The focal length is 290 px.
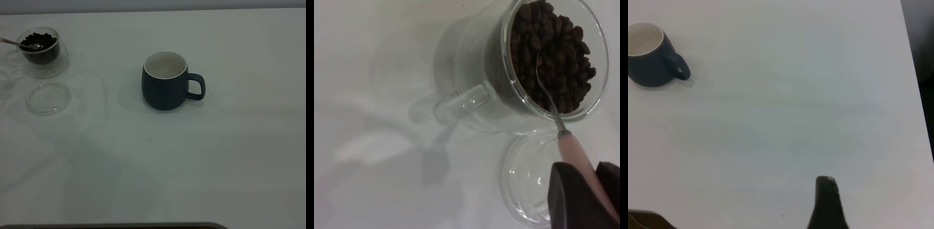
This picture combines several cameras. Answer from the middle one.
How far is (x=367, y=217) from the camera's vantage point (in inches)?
7.95

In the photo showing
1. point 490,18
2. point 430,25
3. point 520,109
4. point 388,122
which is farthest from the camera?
point 490,18

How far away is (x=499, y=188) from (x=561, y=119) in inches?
3.60

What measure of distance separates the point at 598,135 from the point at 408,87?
0.20 metres

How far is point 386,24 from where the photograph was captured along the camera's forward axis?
0.22 metres

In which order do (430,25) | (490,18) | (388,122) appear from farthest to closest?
(490,18) > (430,25) > (388,122)

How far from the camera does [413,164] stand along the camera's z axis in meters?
0.22

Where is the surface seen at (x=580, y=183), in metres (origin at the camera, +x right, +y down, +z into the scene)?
(0.034, 0.020, 0.091)

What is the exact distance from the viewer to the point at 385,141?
0.690 ft

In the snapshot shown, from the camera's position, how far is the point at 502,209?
0.25 meters

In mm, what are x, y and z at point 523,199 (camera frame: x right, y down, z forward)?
(47, 72, 260)

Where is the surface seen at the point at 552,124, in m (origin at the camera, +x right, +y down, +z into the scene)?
(0.079, 0.007, 0.281)

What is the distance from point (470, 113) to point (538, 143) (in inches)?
2.92

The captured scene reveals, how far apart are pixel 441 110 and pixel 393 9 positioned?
0.08 m

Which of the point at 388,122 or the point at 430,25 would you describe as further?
the point at 430,25

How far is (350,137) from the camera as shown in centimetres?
20.0

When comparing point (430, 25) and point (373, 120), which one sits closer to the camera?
point (373, 120)

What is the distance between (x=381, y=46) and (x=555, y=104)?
0.13m

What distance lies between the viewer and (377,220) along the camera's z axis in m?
0.20

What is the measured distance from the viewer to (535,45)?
187 millimetres

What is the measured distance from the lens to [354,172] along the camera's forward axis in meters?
0.20

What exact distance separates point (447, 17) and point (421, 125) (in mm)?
92
